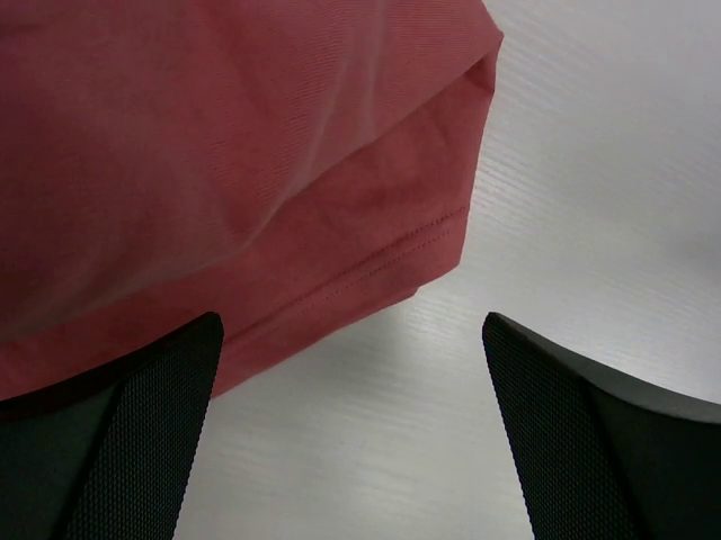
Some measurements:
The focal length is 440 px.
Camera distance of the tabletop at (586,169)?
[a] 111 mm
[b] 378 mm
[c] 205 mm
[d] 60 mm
c
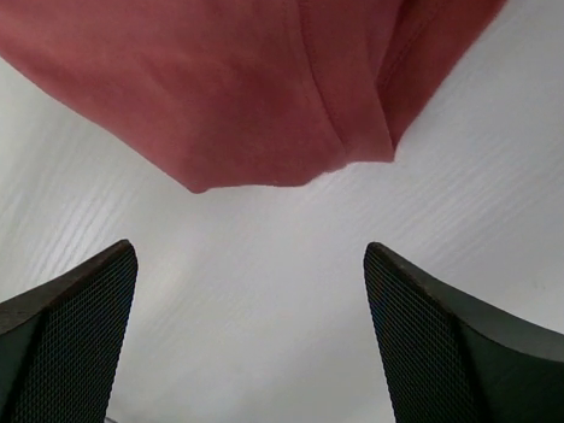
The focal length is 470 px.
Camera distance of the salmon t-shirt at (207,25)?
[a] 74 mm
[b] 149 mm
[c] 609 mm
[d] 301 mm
b
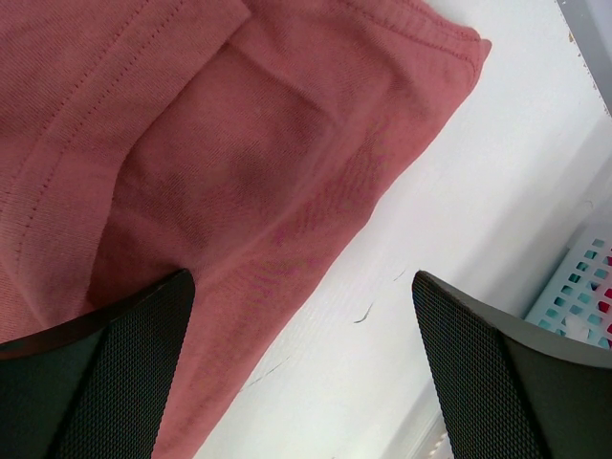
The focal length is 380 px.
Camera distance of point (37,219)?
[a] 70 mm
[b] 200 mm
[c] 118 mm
c
